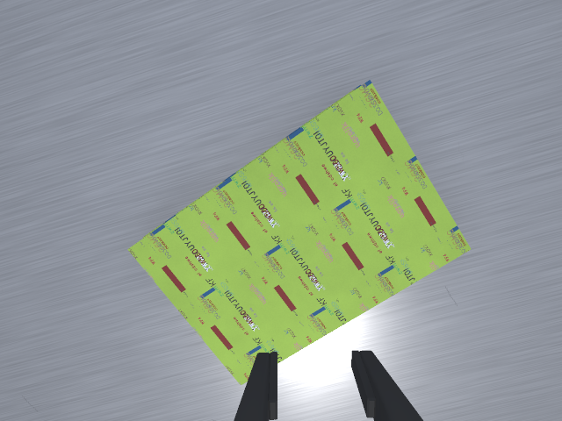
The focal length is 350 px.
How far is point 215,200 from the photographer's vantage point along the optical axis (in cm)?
22.5

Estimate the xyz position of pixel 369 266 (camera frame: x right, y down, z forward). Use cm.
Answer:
(5.9, 3.7, 23.4)

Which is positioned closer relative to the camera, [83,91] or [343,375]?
[83,91]

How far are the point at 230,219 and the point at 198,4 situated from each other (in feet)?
0.45

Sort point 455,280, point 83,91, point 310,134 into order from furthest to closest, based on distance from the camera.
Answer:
point 455,280 > point 83,91 > point 310,134

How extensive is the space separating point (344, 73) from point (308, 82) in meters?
0.02

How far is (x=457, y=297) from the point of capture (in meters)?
0.27

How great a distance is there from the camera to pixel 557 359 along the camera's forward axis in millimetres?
279

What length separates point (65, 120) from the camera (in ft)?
0.79

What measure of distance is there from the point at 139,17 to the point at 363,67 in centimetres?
14.7

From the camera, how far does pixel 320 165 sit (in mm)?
219

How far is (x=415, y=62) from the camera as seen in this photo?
0.752 ft

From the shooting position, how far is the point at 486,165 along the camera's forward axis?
0.24 meters

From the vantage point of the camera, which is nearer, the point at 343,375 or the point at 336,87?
the point at 336,87

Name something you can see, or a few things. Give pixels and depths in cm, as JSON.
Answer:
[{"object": "book", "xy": [303, 236], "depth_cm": 23.0}]

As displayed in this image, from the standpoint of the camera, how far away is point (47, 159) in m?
0.25

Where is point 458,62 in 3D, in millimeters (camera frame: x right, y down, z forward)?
(116, -96, 229)

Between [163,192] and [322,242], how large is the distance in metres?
0.12
